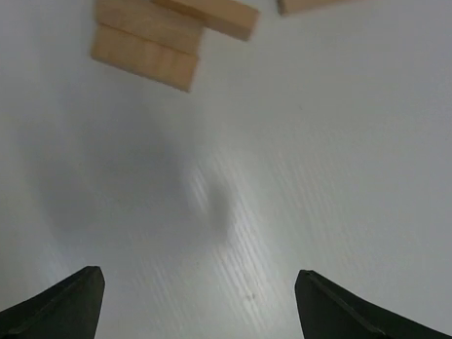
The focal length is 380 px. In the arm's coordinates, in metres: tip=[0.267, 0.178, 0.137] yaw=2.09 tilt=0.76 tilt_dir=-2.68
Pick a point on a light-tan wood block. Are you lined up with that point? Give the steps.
Light-tan wood block: pixel (123, 11)
Going straight down, the gripper lands at: (187, 236)
Error right in the picture ~ -0.045 m
Error up in the picture ~ 0.161 m
Picture right, in the arm's axes = (cos(yaw), sin(yaw)) = (cos(2.09), sin(2.09)) = (-0.496, 0.868)
Picture up, in the arm's axes = (-sin(yaw), cos(yaw)) = (-0.868, -0.496)
Move = error right * picture right + error up * picture up = -0.045 * (-0.496, 0.868) + 0.161 * (-0.868, -0.496) = (-0.117, -0.119) m
Target = tip + move = (0.267, 0.178) + (-0.117, -0.119) = (0.150, 0.059) m
Distance to move = sqrt((-0.117)**2 + (-0.119)**2) = 0.167 m
Lined up (within 0.02 m)? 0.167 >= 0.02, so no
